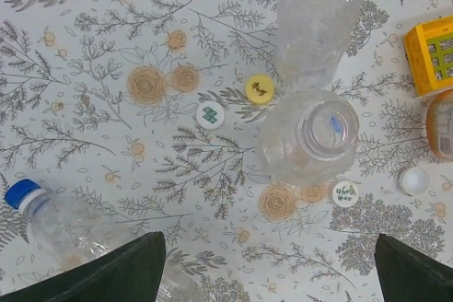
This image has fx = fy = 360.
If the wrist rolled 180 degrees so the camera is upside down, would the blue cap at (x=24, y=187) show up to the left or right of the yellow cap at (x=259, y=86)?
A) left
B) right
B
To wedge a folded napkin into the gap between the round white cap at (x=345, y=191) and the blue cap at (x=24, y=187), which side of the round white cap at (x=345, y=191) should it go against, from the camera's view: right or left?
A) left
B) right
A
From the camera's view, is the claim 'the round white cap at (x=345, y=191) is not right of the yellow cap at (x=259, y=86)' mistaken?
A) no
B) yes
B
